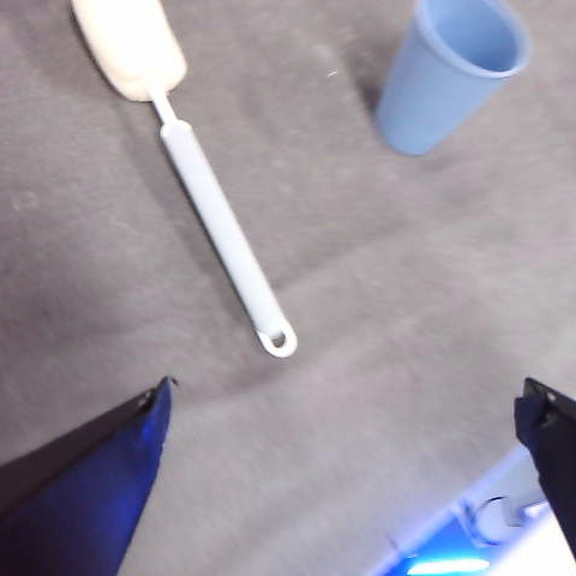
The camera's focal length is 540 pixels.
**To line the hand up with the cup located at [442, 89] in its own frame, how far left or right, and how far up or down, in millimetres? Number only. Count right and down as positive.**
(64, -69)

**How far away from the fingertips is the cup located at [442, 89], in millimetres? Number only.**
291

